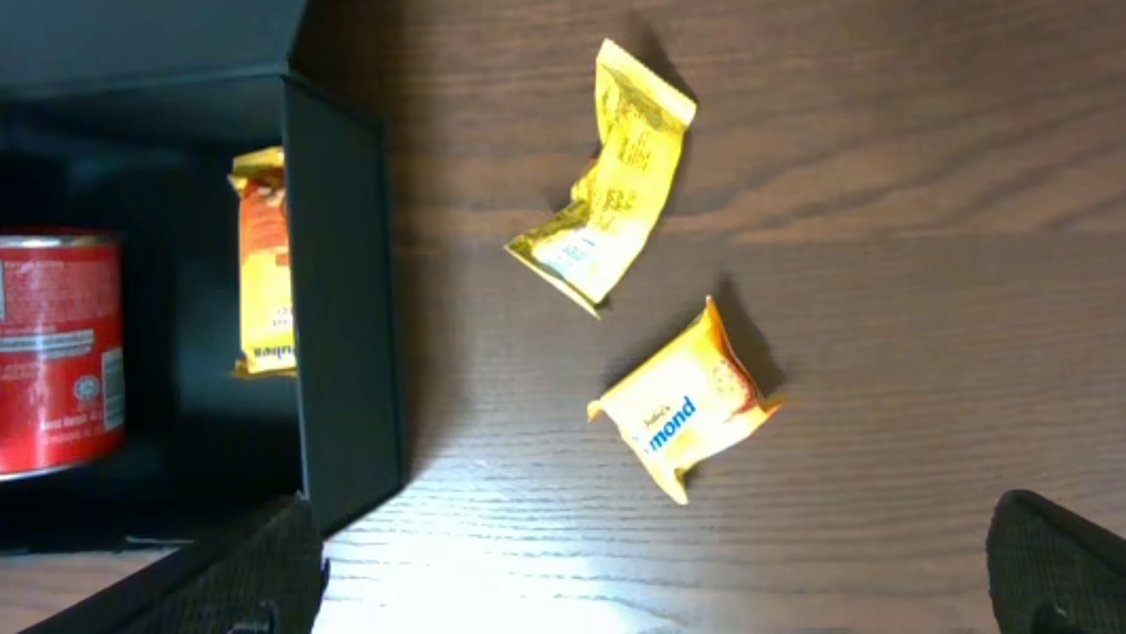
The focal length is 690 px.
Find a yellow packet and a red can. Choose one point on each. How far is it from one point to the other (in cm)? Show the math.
Yellow packet: pixel (582, 251), depth ≈ 29.5 cm
Red can: pixel (45, 276), depth ≈ 28.6 cm
Difference in the image plane ≈ 22.5 cm
Depth difference = 29.5 - 28.6 = 0.9 cm
Straight-line distance = √(difference in the image plane² + depth difference²) = √(22.5² + 0.9²) = 22.5 cm
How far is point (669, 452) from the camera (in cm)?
29.9
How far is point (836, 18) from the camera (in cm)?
32.2
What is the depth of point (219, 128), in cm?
31.7
